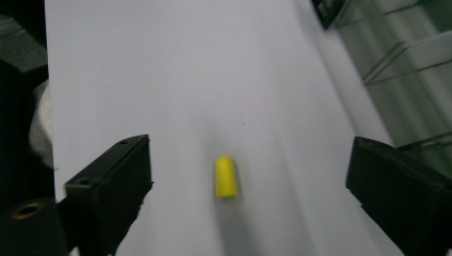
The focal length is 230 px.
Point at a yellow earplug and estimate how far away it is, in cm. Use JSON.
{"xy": [225, 176], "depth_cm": 13.7}
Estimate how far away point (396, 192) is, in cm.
6.5
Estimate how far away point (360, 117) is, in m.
0.149
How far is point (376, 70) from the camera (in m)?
0.136
